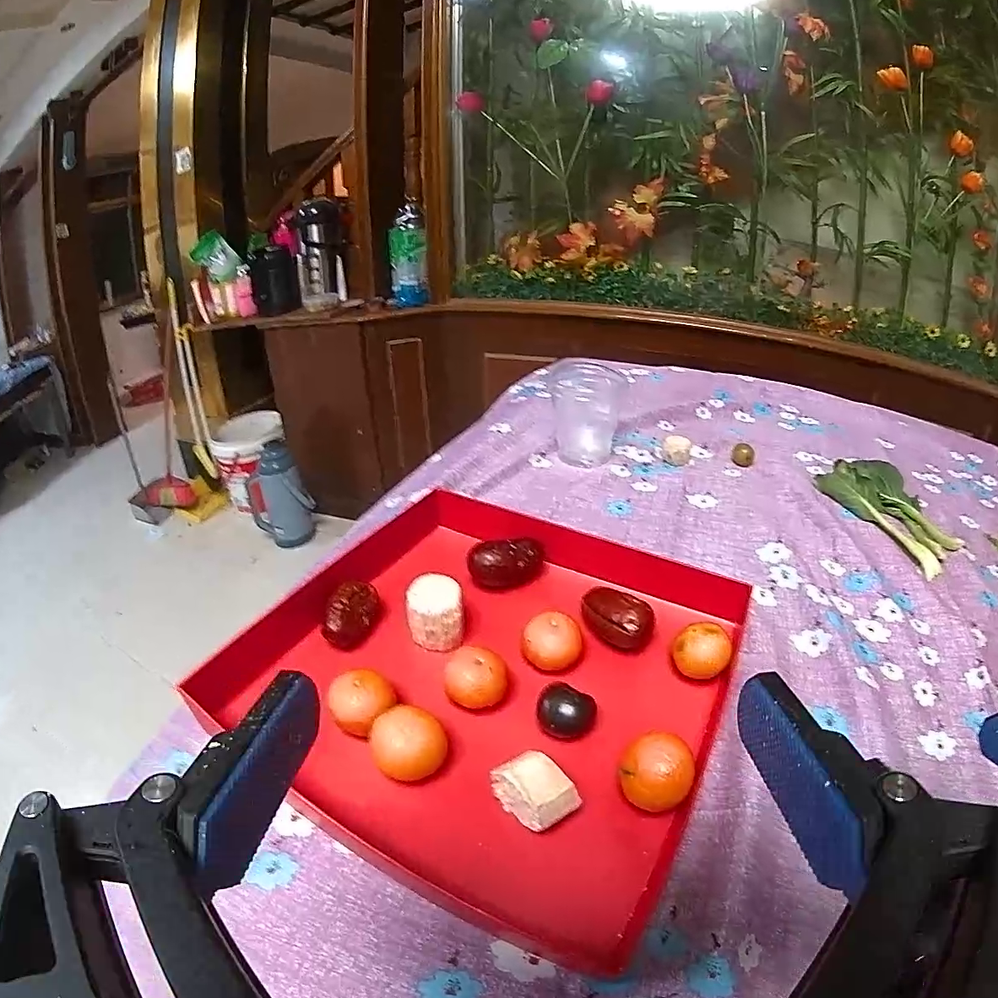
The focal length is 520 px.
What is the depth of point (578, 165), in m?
1.175
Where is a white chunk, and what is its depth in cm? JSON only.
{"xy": [533, 789], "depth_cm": 19.0}
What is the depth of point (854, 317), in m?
1.152
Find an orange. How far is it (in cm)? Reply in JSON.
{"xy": [655, 770], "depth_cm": 19.5}
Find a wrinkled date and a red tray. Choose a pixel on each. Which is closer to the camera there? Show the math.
Wrinkled date: at (617, 618), depth ≈ 28.4 cm
Red tray: at (571, 892), depth ≈ 17.5 cm
Comparison: 17.5 < 28.4
Closer: red tray
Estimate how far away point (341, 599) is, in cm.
28.3
